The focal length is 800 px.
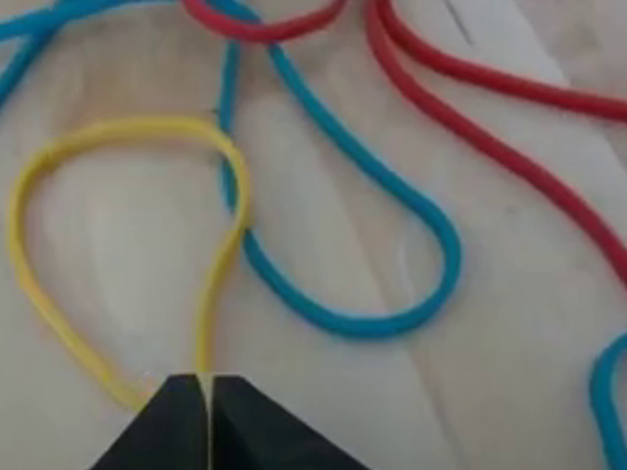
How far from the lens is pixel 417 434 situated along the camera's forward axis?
118 mm

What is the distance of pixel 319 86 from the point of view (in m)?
0.146

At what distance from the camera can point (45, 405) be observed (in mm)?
113

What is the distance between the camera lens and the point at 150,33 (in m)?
0.148

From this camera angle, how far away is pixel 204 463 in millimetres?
78

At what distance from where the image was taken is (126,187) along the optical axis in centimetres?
13.2

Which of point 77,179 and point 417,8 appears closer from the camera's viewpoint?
point 77,179

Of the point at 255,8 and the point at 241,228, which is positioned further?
the point at 255,8

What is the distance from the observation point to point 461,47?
0.153 m

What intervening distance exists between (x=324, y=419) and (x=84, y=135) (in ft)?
0.205

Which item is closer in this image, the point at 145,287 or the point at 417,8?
the point at 145,287

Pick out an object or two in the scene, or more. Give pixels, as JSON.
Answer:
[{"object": "yellow band", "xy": [133, 246]}, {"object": "blue band", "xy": [229, 89]}]

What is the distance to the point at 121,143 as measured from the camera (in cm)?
13.6

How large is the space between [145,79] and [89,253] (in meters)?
0.036

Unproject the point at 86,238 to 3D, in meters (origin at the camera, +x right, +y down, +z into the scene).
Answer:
(-0.037, 0.000, 0.126)

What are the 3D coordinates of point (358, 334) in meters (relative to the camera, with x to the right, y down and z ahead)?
(0.006, 0.015, 0.123)

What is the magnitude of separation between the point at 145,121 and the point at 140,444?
0.072 metres

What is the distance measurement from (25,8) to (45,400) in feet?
0.259
